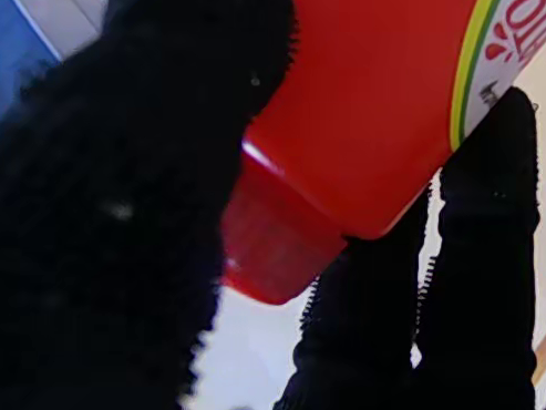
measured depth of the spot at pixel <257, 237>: 10.3 centimeters.
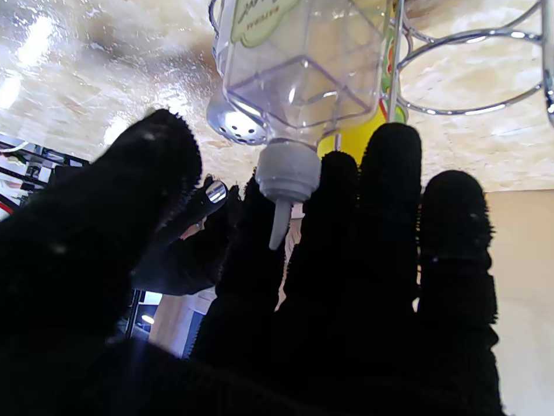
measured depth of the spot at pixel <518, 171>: 36.0 centimeters.
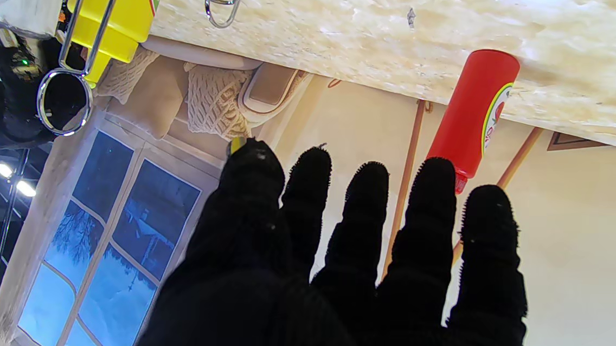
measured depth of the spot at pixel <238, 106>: 64.7 centimeters.
